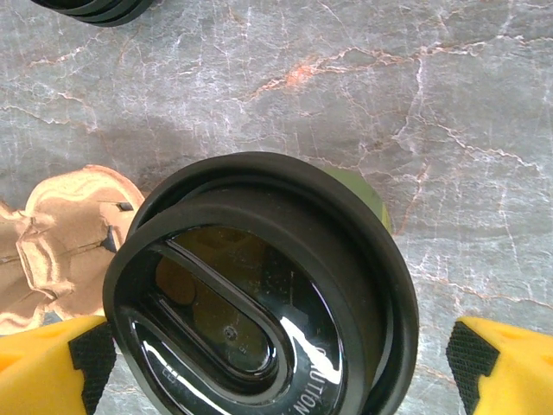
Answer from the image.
Tell me the sideways offset of the black lid near column 259, row 277 relative to the end effector. (Unit: mm) left by 5
For the gripper to line up with the black lid near column 259, row 277, what vertical move in the end effector's frame is needed? (Unit: mm) up by 22
